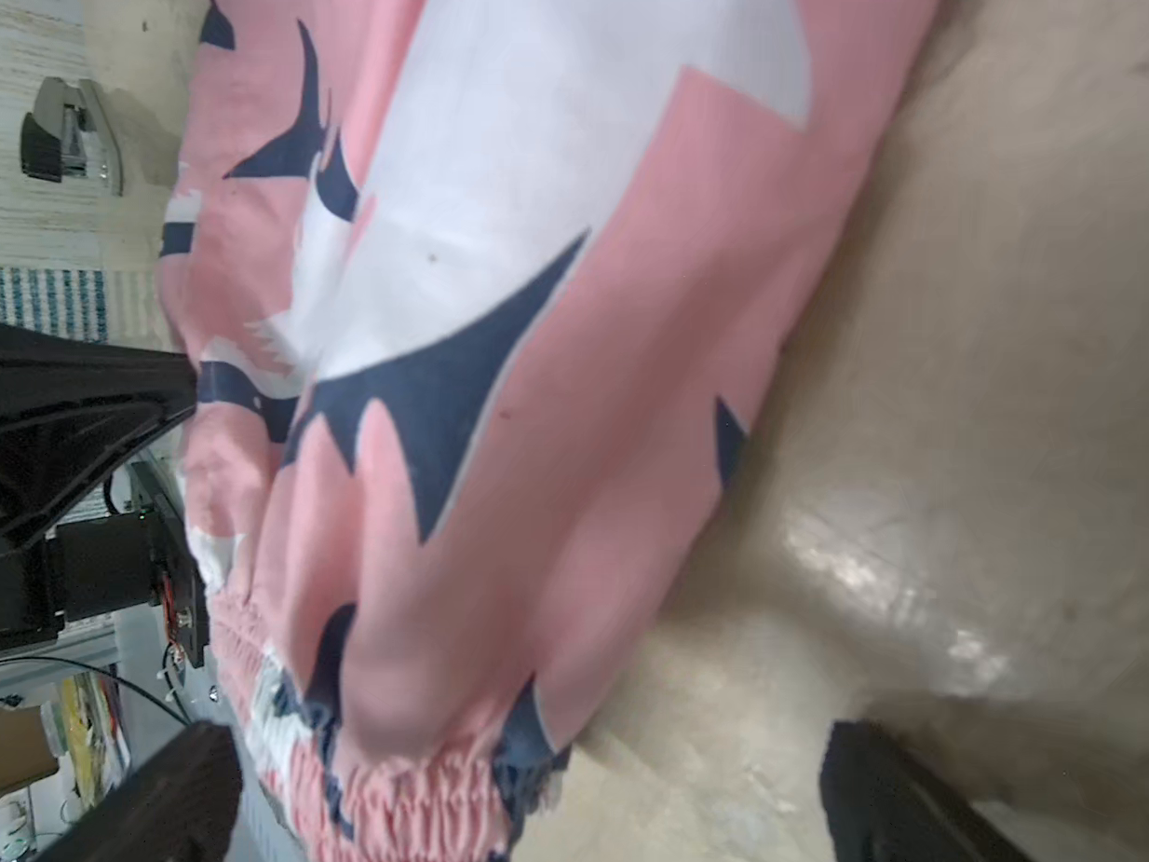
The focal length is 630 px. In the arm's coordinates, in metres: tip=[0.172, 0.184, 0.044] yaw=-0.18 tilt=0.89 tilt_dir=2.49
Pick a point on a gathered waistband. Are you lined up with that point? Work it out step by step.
Gathered waistband: at (421, 811)
Where the gripper would land if lowered straight down: (547, 759)
Gap right in the picture ≈ -0.015 m
Gap up in the picture ≈ -0.010 m
Picture right, in the arm's axes = (cos(yaw), sin(yaw)) = (cos(-0.18), sin(-0.18)) = (0.984, -0.179)
Picture up, in the arm's axes = (-sin(yaw), cos(yaw)) = (0.179, 0.984)
Move = gap right · picture right + gap up · picture up = -0.015 · (0.984, -0.179) + (-0.010) · (0.179, 0.984) = (-0.017, -0.007) m
Goal = tip + move = (0.172, 0.184) + (-0.017, -0.007) = (0.155, 0.177) m
Length of the move = √((-0.017)² + (-0.007)²) = 0.018 m
Lined up (within 0.02 m)? 0.018 < 0.02, so yes
